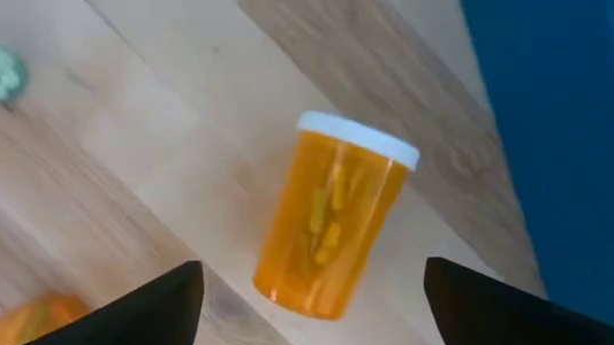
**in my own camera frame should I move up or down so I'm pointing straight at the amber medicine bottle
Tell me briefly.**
The answer is up.

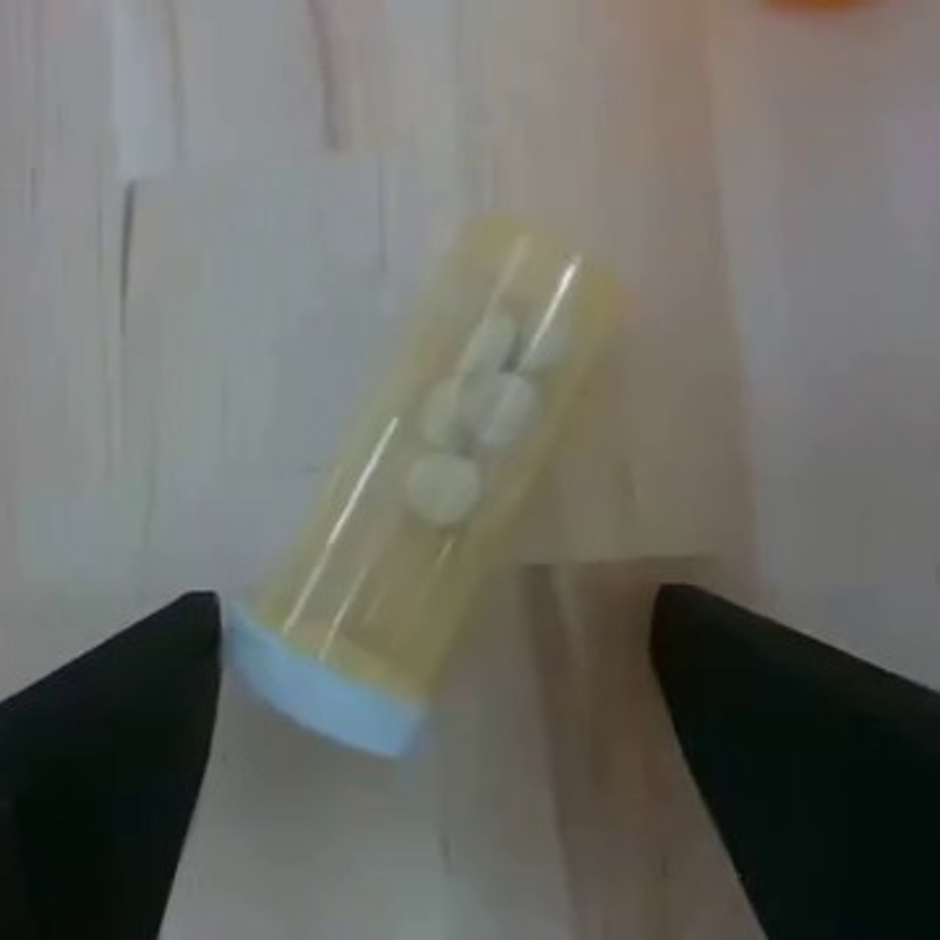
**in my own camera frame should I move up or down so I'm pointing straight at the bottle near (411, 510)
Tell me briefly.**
The answer is up.

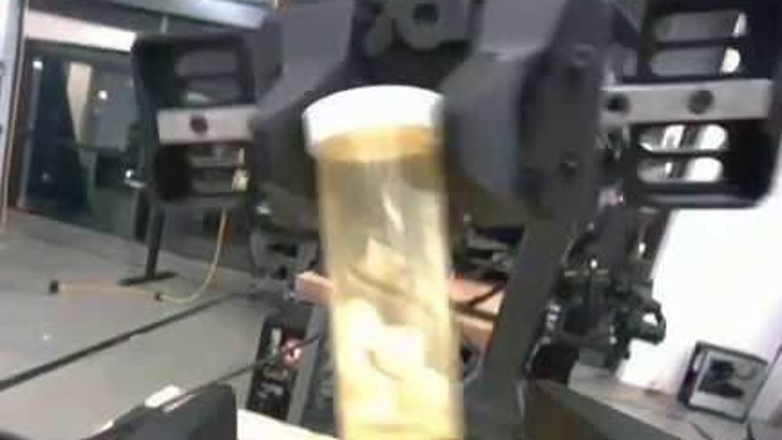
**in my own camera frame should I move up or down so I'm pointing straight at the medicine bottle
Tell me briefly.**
The answer is up.

